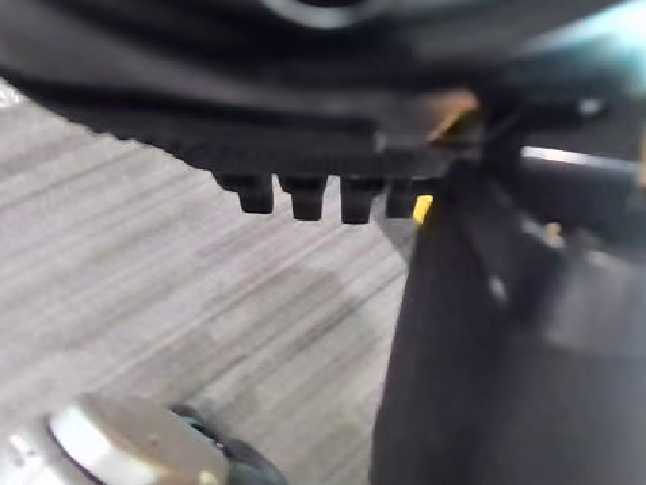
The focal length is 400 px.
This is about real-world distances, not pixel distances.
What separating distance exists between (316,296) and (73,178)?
1.266 ft

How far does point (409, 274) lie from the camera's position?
0.253 ft

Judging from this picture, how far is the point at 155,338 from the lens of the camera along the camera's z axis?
1.854 ft

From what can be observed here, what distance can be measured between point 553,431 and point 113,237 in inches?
24.71

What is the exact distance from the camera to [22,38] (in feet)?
0.16

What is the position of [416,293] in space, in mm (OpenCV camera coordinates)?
(16, 9, 67)

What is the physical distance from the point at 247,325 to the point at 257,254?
0.346 feet

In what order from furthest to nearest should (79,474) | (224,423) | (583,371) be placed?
1. (224,423)
2. (79,474)
3. (583,371)

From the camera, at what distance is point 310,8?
45 millimetres

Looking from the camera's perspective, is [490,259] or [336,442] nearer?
[490,259]

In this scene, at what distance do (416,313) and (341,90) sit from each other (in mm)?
37

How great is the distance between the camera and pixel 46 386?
21.20 inches

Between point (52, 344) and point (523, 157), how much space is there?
642 millimetres

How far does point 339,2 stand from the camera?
0.04 metres

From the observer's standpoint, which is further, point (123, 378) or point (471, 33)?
point (123, 378)

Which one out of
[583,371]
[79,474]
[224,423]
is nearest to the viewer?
[583,371]

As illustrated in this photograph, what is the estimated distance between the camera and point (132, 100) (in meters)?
0.05

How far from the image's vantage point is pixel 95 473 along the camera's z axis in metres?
0.20

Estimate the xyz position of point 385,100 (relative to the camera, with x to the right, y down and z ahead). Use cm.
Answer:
(0.8, -1.8, 5.1)

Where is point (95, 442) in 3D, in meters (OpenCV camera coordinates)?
(-0.110, 0.097, 0.203)

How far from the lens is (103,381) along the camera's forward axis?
54.5 centimetres

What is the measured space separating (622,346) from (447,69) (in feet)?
0.12

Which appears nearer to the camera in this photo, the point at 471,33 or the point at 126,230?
the point at 471,33
